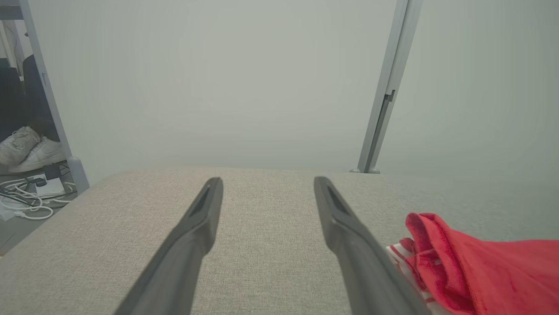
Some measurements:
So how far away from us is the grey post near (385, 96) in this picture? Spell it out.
Seventy-three centimetres.

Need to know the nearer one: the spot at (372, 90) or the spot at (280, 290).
The spot at (280, 290).

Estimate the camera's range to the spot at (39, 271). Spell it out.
Twenty-two centimetres.

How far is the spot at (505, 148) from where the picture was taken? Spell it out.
Seventy-nine centimetres.

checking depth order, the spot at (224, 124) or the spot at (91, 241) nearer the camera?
The spot at (91, 241).

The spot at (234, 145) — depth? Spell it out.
Seventy-six centimetres.

